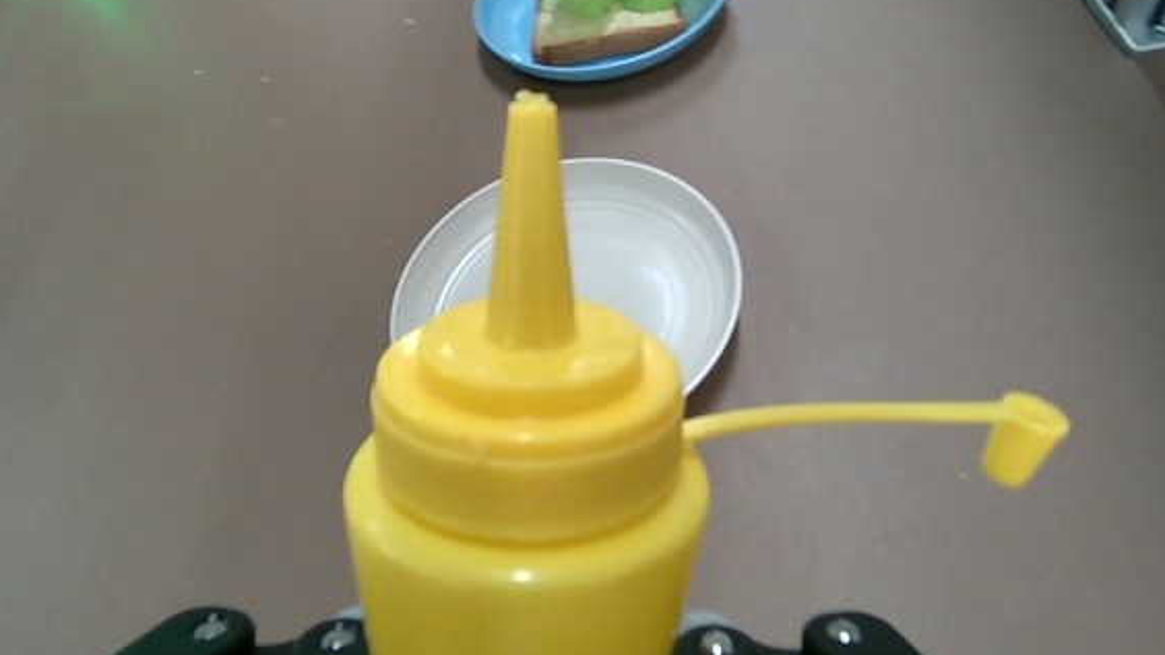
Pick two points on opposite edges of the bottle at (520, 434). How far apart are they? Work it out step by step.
Physical size: about 3.6 cm
Endpoints: (372, 434), (682, 434)
Size in pixels = 682 - 372 = 310 px
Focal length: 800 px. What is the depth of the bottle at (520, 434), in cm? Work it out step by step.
Distance = focal length * physical size / size in pixels = 800 * 3.6 / 310 = 9.3 cm
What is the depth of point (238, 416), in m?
0.465
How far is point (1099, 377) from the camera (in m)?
0.383
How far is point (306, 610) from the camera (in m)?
0.388
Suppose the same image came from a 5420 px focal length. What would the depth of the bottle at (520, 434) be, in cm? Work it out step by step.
Distance = focal length * physical size / size in pixels = 5420 * 3.6 / 310 = 62.9 cm
